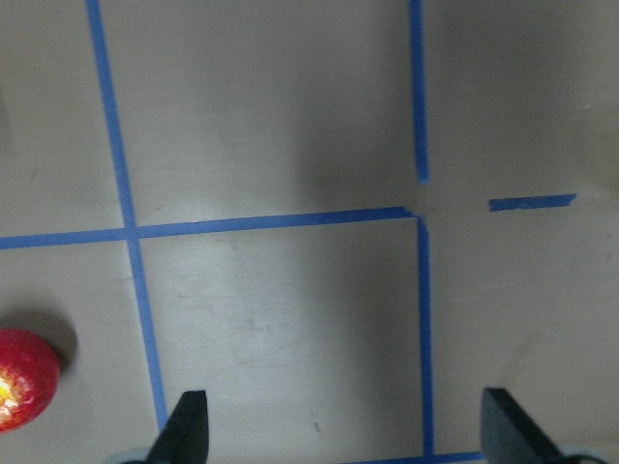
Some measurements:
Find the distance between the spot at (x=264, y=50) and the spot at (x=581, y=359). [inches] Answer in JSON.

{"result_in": 15.1}

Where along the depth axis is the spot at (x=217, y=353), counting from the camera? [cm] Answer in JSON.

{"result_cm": 39.1}

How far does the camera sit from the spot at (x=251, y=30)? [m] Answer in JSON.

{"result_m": 0.335}

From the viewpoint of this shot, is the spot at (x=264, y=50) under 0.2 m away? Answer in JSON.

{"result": false}

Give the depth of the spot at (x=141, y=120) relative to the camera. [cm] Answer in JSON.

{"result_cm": 34.6}

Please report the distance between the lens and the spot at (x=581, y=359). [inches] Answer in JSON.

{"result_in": 16.0}

